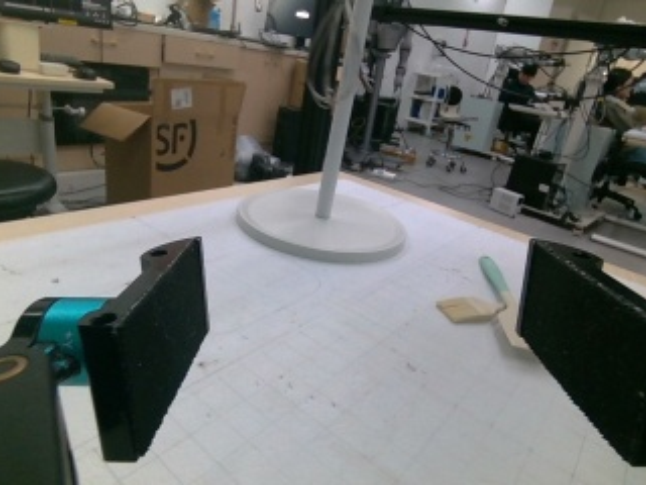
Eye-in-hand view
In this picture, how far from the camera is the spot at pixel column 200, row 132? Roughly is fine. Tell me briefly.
Somewhere near 1.9 metres.
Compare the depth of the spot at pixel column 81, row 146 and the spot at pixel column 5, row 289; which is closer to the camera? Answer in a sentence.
It looks like the spot at pixel column 5, row 289 is nearer.
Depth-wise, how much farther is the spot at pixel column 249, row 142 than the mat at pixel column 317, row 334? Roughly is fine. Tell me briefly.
Something like 2.4 metres.
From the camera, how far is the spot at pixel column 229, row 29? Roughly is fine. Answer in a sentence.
That's 3.4 metres.
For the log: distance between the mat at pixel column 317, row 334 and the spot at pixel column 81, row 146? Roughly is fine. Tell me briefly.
approx 2.7 metres
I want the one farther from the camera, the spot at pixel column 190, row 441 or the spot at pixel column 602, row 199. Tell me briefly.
The spot at pixel column 602, row 199, I'd say.
